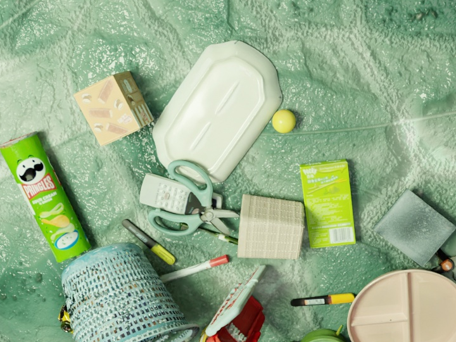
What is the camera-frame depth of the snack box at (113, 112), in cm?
97.9
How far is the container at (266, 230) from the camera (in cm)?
103.0
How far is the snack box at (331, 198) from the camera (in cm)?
104.8
